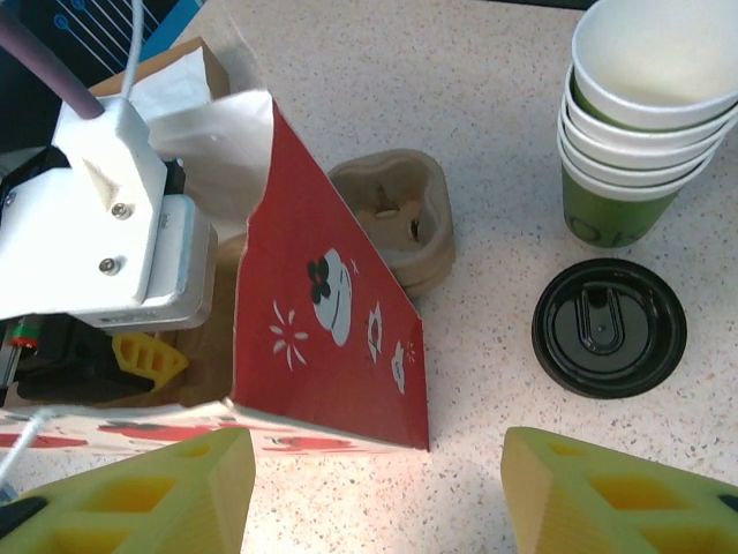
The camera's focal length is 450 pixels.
- For this image, is the camera closer to pixel (4, 134) or not, when compared with the black lid at (609, 328)? True or false?
= False
- need distance pixel (8, 292) to the black lid at (609, 328)
(Unit: cm) Leave out the unit.
= 32.1
- Guess how far pixel (456, 103) is from the lens. (Unit: cm) Leave out the unit.
= 46.9
- How far is pixel (309, 139) from where the picture was taken (cm)? Leave out the unit.
= 51.1
- Which would the camera see as farther away: pixel (546, 151) or pixel (308, 338)?
= pixel (546, 151)
- How far is pixel (373, 414) from me, looking through this camera (cm)? Leave out the unit.
= 22.1
- How long would a straight line from pixel (308, 338) to pixel (373, 414) be (cm)? Leave out the unit.
= 8.1
